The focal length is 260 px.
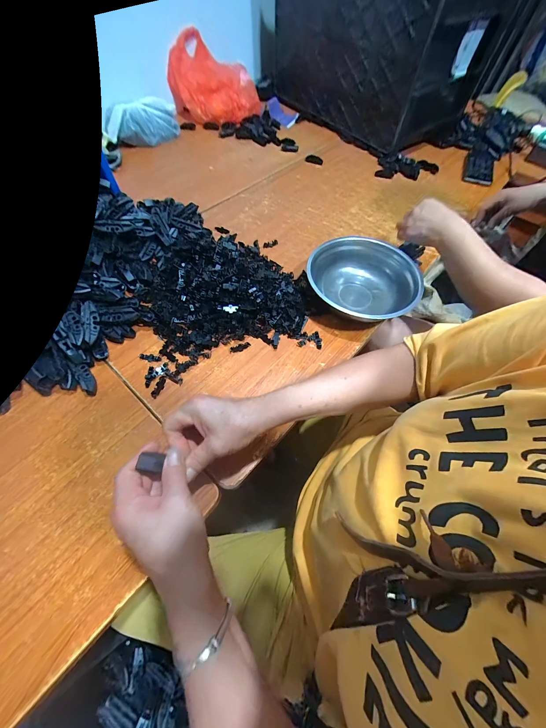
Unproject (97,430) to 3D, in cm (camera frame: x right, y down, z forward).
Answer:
(-25.3, 9.6, 37.4)

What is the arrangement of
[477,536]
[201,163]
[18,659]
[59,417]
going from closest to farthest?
[477,536]
[18,659]
[59,417]
[201,163]

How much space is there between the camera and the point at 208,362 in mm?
434

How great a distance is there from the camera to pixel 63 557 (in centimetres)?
30.2

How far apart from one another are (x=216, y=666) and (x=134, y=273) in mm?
544

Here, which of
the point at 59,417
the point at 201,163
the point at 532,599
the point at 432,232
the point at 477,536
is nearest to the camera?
the point at 532,599

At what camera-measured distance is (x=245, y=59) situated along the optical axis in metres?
1.05

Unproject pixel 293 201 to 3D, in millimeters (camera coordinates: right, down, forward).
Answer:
(53, -427, 682)

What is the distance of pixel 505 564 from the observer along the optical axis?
15.0 cm

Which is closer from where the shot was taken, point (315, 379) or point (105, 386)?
point (315, 379)

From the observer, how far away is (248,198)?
67.7 cm

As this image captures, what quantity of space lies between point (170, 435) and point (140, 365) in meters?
0.18

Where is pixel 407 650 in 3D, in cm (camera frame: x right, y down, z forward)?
(7.9, 16.8, 15.2)

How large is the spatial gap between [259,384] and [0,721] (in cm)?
41.5

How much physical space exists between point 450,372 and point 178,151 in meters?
1.00

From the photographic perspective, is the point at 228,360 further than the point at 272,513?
No

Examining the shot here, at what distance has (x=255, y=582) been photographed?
0.37 m

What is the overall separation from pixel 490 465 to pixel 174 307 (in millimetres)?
465

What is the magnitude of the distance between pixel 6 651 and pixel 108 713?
446mm

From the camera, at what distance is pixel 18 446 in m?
0.36

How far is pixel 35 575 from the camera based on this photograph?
0.961 feet

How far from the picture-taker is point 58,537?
311 mm

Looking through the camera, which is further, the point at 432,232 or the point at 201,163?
the point at 201,163
